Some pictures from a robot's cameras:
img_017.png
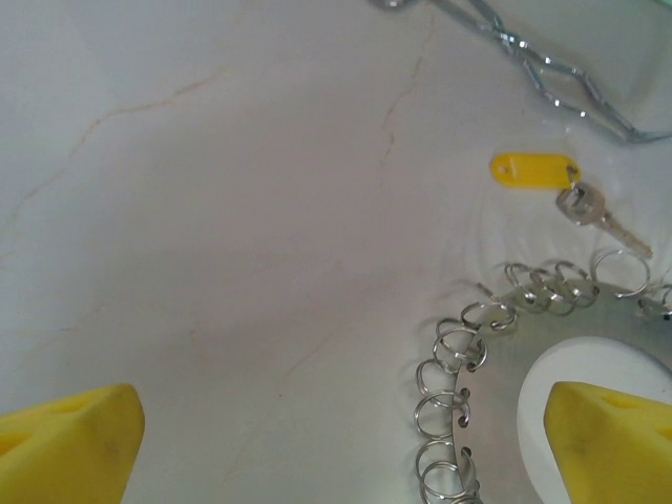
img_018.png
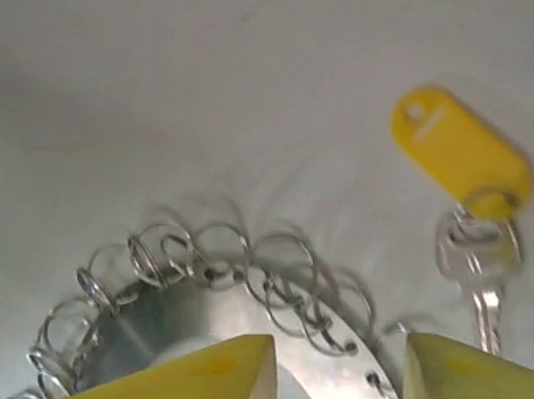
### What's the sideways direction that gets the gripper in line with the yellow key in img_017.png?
Right

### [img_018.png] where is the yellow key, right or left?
Right

